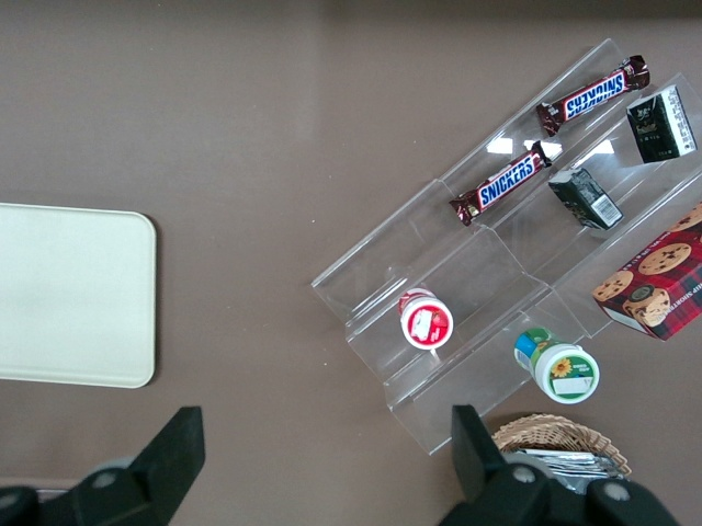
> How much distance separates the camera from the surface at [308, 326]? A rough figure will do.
approx. 62 cm
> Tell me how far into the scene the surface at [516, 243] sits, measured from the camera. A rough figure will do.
approx. 59 cm
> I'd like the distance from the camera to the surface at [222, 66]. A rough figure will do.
approx. 58 cm
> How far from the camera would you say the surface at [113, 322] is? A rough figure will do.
approx. 63 cm
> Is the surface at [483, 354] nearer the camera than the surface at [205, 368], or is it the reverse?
the surface at [483, 354]
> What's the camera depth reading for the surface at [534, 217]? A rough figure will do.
approx. 59 cm
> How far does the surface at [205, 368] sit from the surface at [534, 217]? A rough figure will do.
approx. 51 cm
